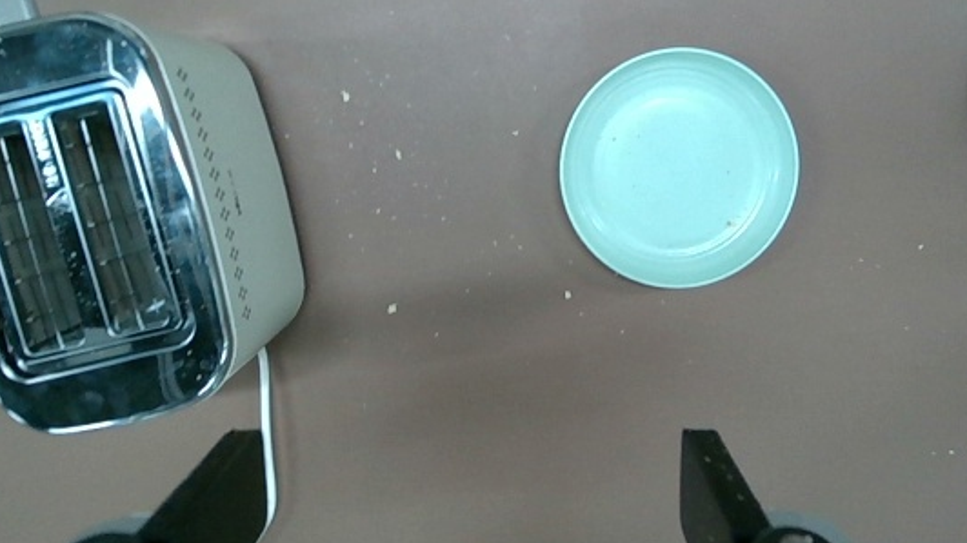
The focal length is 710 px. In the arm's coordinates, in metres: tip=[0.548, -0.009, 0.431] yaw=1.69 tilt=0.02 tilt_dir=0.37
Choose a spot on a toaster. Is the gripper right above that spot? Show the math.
Toaster: pixel (111, 198)
Spot straight below the gripper: (506, 197)
Gap right in the image ≈ -0.240 m
Gap up in the image ≈ 0.025 m
Image right, in the arm's axes = (cos(yaw), sin(yaw)) = (cos(1.69), sin(1.69)) = (-0.119, 0.993)
Image up, in the arm's axes = (-sin(yaw), cos(yaw)) = (-0.993, -0.119)
Move = gap right × image right + gap up × image up = -0.240 × (-0.119, 0.993) + 0.025 × (-0.993, -0.119) = (0.004, -0.241) m
New position = tip + move = (0.548, -0.009) + (0.004, -0.241) = (0.552, -0.250) m
Distance to move = √(0.004² + (-0.241)²) = 0.241 m
Lined up (within 0.02 m)? 0.241 ≥ 0.02, so no
